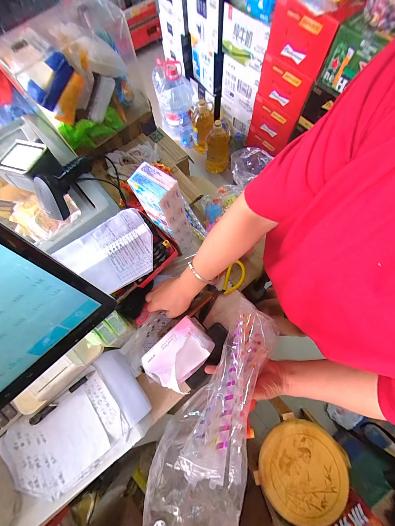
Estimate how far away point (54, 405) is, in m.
0.407
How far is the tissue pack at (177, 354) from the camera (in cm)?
43.2
